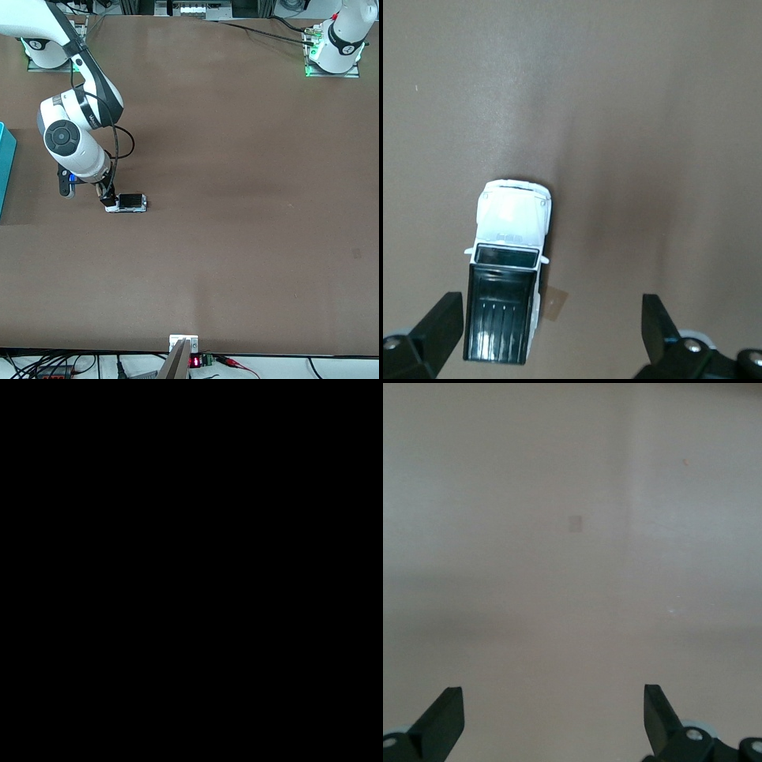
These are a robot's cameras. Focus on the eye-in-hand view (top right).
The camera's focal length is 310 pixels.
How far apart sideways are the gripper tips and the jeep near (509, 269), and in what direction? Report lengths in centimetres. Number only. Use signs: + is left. 3
